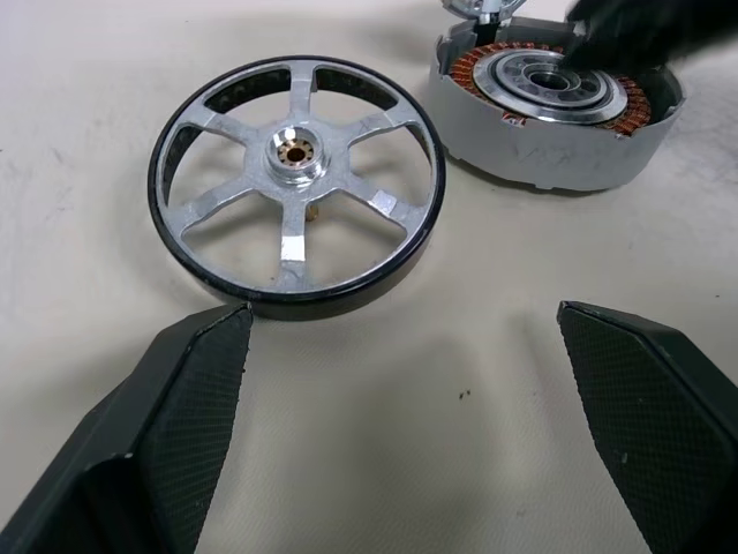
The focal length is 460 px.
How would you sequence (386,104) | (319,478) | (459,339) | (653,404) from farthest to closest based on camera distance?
(386,104), (459,339), (319,478), (653,404)

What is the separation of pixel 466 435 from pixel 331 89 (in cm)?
11.4

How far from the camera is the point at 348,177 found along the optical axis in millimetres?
125

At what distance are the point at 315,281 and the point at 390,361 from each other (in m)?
0.03

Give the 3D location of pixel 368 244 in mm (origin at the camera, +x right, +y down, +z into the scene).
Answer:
(0, -11, 143)

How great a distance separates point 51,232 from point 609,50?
200mm

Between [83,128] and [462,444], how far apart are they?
0.17 m

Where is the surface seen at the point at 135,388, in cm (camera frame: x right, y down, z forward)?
(-3.3, 1.5, 6.3)

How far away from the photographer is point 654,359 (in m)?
0.07

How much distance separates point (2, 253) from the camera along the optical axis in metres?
0.13

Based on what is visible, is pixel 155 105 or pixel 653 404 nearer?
pixel 653 404

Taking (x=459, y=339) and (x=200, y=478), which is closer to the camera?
(x=200, y=478)

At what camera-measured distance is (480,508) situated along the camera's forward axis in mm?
98

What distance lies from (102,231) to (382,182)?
9.2 cm

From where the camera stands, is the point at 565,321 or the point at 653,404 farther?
the point at 565,321

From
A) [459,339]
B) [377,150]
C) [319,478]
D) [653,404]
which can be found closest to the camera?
[653,404]

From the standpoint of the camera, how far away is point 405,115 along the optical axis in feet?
0.45

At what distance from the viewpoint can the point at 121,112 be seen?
176 mm

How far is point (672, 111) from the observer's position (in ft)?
0.51

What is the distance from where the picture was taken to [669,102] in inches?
6.47

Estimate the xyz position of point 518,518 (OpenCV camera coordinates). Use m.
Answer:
(0.032, 0.052, 0.098)

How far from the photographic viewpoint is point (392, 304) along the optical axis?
0.424 ft

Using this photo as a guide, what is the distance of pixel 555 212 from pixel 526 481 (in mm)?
95
